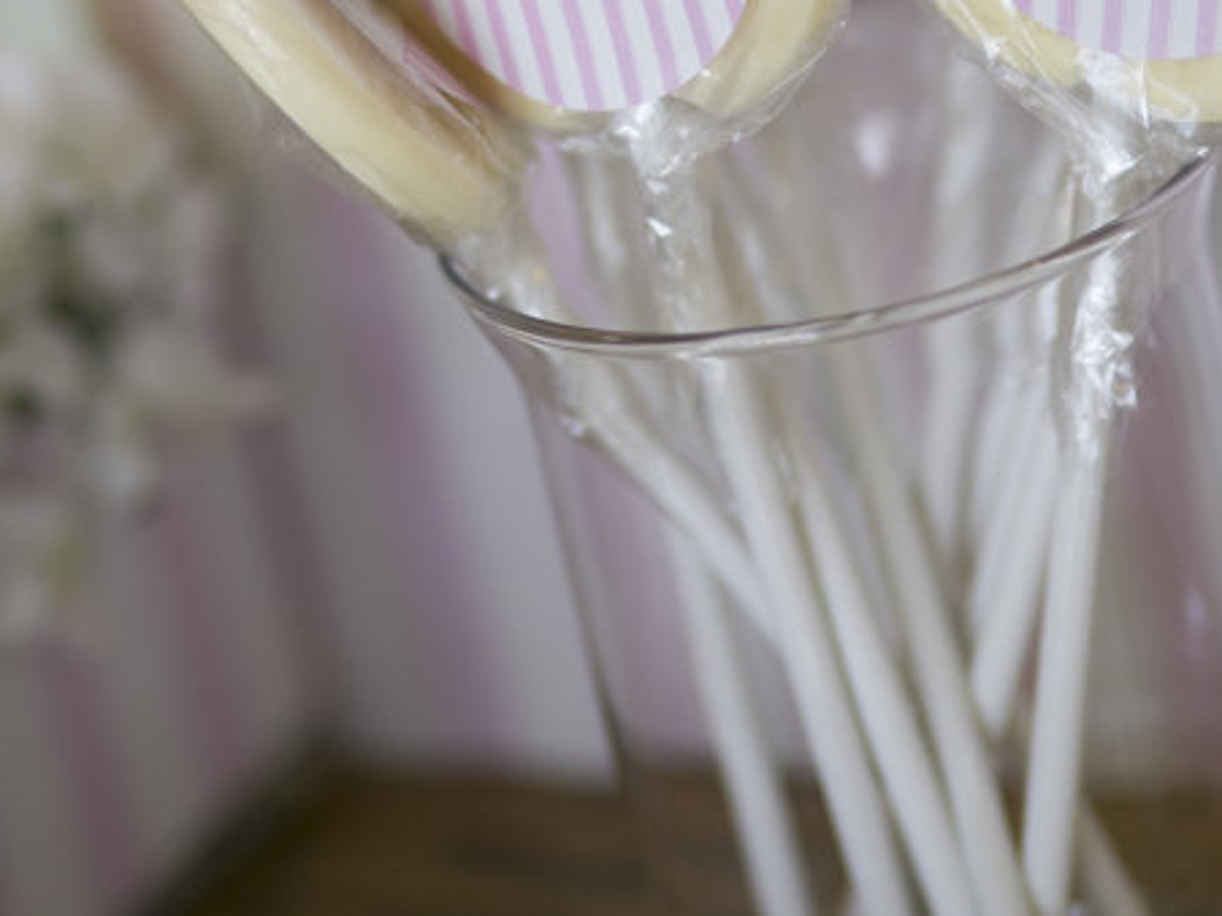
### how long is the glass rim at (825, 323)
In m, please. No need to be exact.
Approximately 0.08m.

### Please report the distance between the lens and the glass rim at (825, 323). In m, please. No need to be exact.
It's 0.40m away.

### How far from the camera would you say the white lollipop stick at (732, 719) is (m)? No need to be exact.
Estimated at 0.44m.

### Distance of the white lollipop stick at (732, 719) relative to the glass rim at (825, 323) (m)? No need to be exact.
Somewhere around 0.07m.

